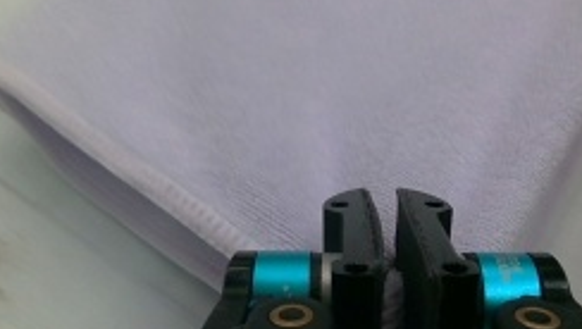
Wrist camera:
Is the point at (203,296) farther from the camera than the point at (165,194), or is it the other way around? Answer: the point at (203,296)
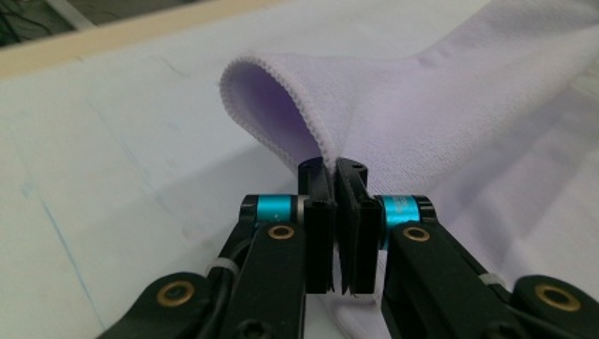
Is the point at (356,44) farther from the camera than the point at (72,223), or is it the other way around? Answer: the point at (356,44)
